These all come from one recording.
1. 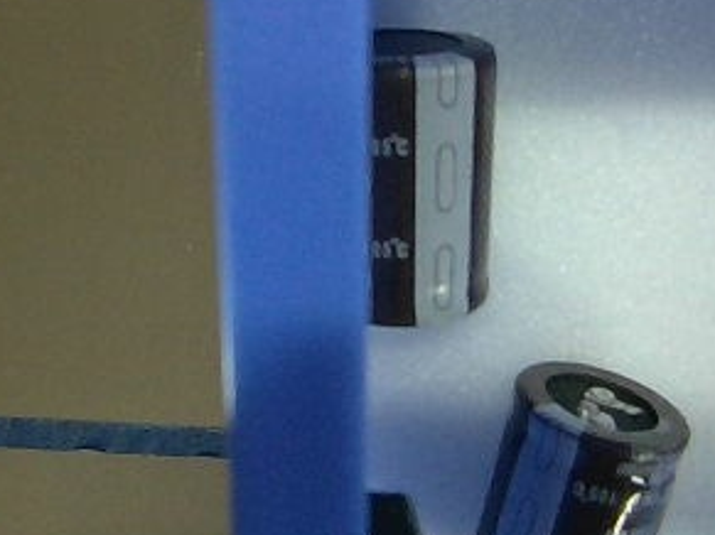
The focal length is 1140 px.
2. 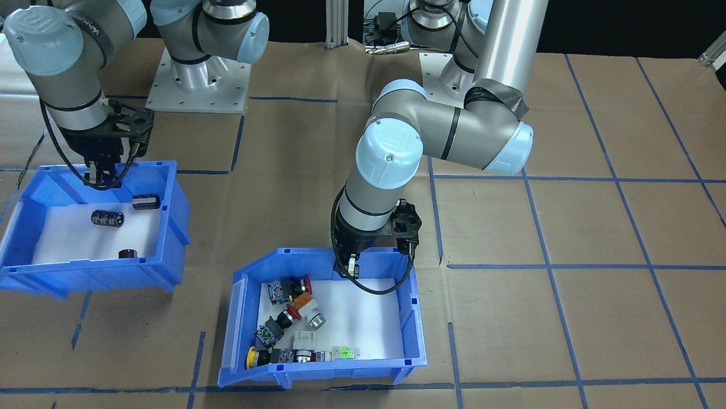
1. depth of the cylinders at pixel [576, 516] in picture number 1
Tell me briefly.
20.5 centimetres or so.
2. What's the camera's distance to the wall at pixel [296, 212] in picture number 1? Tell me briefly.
Close to 8.1 centimetres.
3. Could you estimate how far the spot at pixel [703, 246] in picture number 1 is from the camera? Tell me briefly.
Approximately 23.0 centimetres.
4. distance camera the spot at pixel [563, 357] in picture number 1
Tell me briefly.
The camera is 23.5 centimetres from the spot at pixel [563, 357] in picture number 1.
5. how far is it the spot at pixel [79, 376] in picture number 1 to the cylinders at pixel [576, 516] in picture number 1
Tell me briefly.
Best guess: 16.0 centimetres.
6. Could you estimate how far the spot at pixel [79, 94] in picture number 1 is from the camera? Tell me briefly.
Its depth is about 28.4 centimetres.
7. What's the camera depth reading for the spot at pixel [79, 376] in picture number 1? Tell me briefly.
Roughly 31.6 centimetres from the viewpoint.
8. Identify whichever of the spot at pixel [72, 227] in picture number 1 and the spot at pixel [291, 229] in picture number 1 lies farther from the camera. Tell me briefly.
The spot at pixel [72, 227] in picture number 1.
